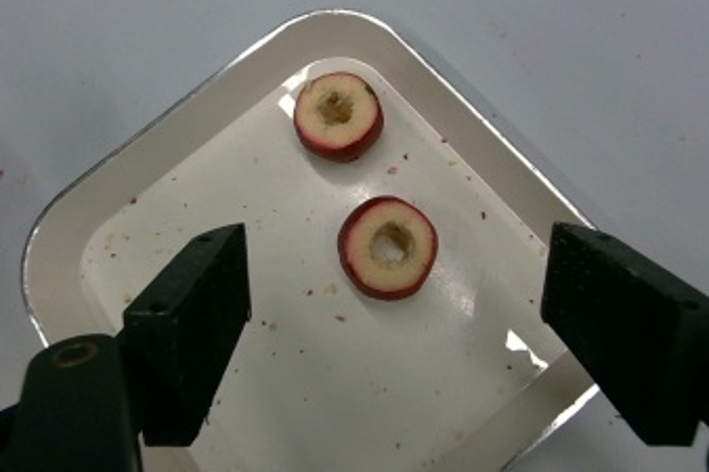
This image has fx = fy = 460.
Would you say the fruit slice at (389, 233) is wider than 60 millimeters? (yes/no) No
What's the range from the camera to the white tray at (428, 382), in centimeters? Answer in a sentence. Measured from the camera, the white tray at (428, 382) is 14.0 centimeters away.
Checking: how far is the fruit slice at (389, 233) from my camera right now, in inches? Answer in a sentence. The estimated depth of the fruit slice at (389, 233) from the camera is 5.4 inches.
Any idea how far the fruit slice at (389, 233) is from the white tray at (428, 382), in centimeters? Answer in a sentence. Taking depth into account, the fruit slice at (389, 233) and the white tray at (428, 382) are 4.8 centimeters apart.
